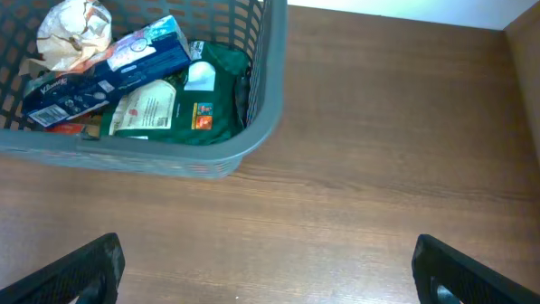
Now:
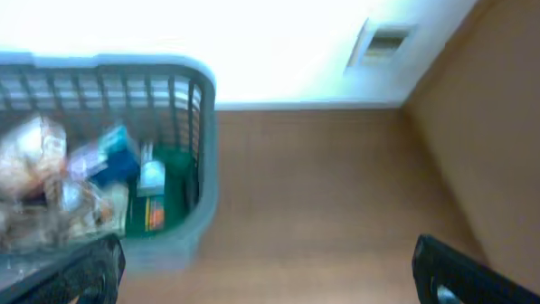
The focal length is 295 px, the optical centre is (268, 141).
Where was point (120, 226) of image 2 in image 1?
[166, 127]
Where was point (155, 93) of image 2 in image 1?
out of view
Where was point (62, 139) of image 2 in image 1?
[108, 23]
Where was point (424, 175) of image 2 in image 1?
[508, 123]
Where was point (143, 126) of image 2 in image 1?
[195, 18]
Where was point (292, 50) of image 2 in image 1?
out of view
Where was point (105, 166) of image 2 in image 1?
[152, 59]
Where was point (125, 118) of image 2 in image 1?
[177, 5]
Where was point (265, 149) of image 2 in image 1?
[325, 65]
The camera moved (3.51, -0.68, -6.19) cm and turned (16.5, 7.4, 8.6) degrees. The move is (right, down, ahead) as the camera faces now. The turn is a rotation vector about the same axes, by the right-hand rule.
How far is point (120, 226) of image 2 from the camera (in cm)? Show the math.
In image 1: (166, 127)
Lens distortion: small
Without the rotation = (166, 127) rotated by (-16.5, -7.4, -8.6) degrees = (122, 235)
Shift in y = 235 - 226 = 9 px, too small to triangulate
Depth by eye ~ 44.4 cm
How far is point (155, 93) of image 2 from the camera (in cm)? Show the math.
In image 1: out of view, so can't triangulate
Depth by eye ~ 49.4 cm
